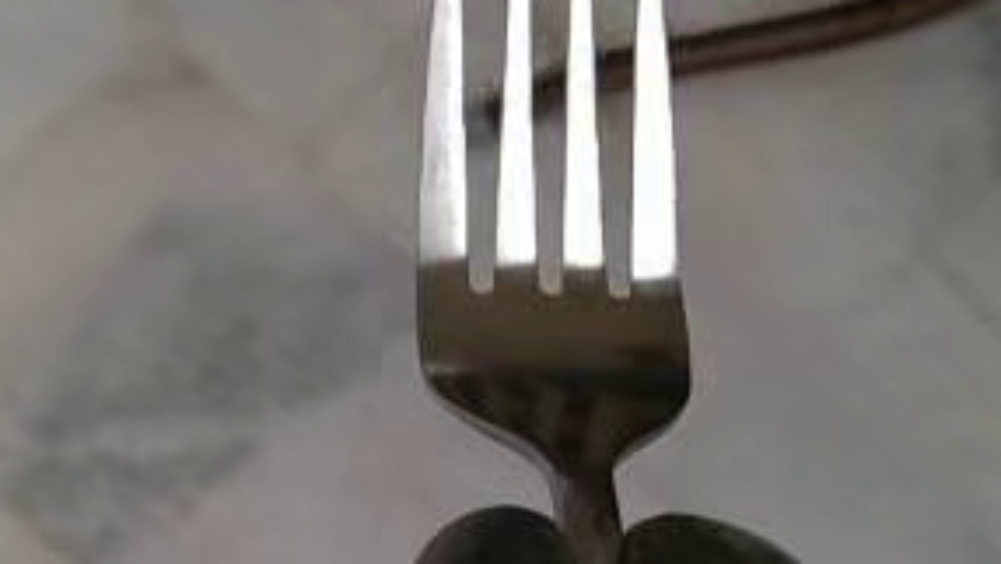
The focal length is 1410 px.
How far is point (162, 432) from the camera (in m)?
0.767
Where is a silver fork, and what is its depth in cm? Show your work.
Pixel: (572, 366)
Endpoints: (418, 278), (677, 278)
Span in the image = 677 - 418 = 259 px
Actual span: about 2.2 cm
Depth = focal length * actual span / span in the image = 1410 * 2.2 / 259 = 12.0 cm
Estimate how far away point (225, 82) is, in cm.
83.8
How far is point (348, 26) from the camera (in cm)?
84.3
